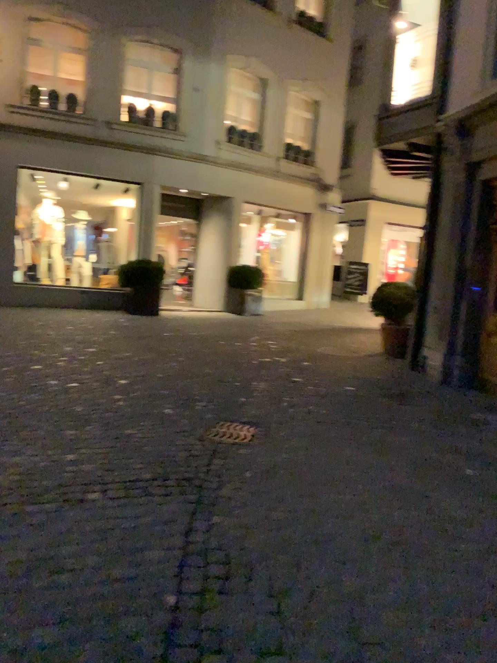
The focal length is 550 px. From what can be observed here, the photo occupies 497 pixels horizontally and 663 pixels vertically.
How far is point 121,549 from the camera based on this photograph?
248 cm

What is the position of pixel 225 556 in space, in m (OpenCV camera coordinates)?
(-0.10, 1.06, 2.50)

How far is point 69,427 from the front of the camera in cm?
401

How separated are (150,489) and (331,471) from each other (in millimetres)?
1206

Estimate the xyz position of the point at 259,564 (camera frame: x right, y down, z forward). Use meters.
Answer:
(0.05, 1.07, 2.44)

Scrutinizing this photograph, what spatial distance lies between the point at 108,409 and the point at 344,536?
8.17 feet

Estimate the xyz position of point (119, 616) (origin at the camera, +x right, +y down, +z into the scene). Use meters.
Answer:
(-0.47, 1.08, 2.03)

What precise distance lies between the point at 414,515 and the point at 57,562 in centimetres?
186

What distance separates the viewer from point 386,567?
248 centimetres

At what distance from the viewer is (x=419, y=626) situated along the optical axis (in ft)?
6.80

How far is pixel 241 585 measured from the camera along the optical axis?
2.28 m

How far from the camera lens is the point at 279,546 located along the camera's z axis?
261 cm

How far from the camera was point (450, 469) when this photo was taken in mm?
3762

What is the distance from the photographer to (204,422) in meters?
4.56

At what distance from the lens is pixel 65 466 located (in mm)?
3332

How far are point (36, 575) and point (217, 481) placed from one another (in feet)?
4.35
